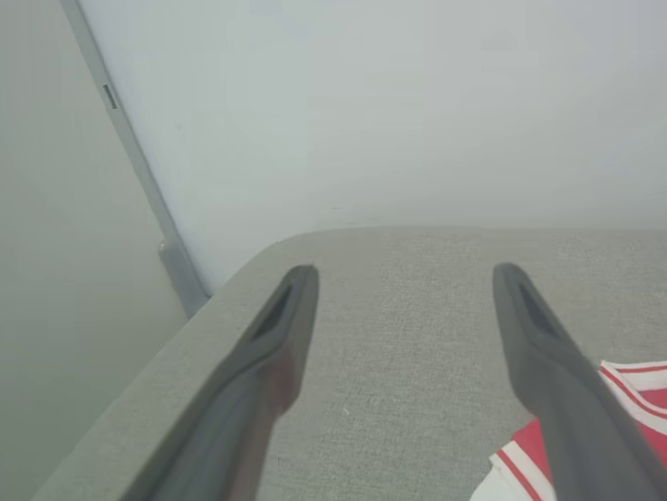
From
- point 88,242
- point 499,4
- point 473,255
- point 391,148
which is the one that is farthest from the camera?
point 88,242

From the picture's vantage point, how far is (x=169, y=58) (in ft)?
2.371

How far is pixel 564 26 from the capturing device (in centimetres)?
48.4

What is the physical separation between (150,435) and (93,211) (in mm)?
536

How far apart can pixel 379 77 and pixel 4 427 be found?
692mm

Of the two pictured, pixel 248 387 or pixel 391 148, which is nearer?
pixel 248 387

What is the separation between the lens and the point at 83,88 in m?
0.740

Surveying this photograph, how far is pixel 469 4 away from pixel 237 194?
19.37 inches

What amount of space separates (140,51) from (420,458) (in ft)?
2.392

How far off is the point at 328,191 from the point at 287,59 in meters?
0.208

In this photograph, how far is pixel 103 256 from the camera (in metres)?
0.796

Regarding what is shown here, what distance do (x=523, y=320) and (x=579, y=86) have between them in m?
0.555

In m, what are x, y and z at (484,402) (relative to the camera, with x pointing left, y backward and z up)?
(-0.096, -0.271, -0.098)

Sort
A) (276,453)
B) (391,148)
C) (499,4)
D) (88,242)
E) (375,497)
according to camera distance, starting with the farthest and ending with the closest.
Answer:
(88,242) → (391,148) → (499,4) → (276,453) → (375,497)

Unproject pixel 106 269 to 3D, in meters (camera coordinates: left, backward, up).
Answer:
(0.365, -0.801, -0.030)

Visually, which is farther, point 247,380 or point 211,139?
point 211,139

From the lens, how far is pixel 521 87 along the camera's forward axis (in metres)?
0.539

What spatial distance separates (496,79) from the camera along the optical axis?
1.796 feet

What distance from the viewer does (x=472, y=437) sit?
25.5 centimetres

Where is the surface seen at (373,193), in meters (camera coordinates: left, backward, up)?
(-0.065, -0.713, 0.091)

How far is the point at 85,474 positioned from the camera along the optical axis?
33.3cm

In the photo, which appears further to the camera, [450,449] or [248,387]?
[450,449]

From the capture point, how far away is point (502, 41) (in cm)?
52.1
